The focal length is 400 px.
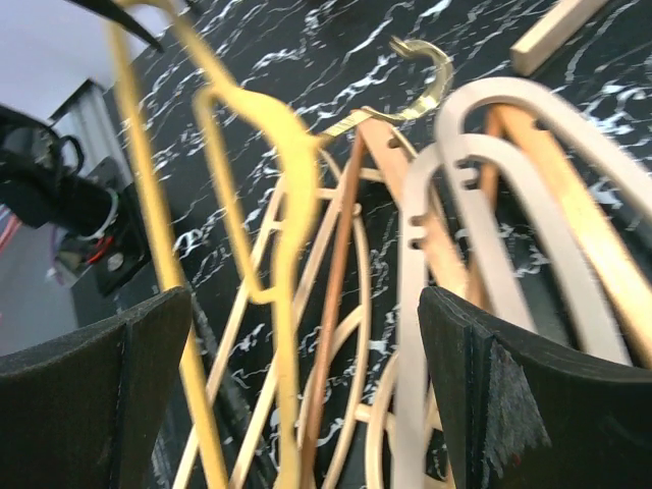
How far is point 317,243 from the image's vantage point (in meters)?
0.32

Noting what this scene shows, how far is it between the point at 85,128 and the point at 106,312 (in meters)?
0.34

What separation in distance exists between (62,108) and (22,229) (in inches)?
8.69

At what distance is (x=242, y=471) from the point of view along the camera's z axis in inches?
10.65

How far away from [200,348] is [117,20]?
0.815 ft

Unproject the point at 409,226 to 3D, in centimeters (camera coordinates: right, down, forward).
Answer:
(5.0, -1.3, 24.6)

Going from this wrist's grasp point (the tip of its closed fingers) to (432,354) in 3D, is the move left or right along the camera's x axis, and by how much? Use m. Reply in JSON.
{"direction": "right", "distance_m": 0.044}

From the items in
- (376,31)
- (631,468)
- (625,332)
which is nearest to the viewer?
(631,468)

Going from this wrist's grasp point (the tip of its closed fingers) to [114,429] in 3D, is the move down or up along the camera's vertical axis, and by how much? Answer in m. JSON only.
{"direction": "down", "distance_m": 0.025}

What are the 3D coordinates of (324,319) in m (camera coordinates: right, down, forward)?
(-0.002, 0.050, 0.281)

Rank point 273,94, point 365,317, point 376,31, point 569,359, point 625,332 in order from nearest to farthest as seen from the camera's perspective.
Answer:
point 569,359, point 625,332, point 365,317, point 376,31, point 273,94

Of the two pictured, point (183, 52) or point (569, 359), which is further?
point (183, 52)

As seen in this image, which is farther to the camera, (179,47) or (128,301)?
(179,47)

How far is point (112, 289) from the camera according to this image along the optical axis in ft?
1.39

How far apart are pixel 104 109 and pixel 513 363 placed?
2.203 ft

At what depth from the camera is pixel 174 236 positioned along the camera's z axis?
409 mm

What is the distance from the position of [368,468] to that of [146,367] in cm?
17.5

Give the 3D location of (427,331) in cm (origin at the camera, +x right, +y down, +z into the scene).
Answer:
(3.5, 2.9, 14.0)

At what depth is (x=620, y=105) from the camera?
0.26m

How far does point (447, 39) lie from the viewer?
1.133 ft

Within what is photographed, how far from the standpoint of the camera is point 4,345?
47.9cm

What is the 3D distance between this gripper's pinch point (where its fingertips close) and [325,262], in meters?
0.17

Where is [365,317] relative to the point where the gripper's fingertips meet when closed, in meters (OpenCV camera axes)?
(0.035, 0.031, 0.127)

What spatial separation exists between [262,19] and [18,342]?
0.48 m

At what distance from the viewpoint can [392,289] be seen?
283mm

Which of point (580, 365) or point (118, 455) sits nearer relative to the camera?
point (580, 365)

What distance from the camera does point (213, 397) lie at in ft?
1.03
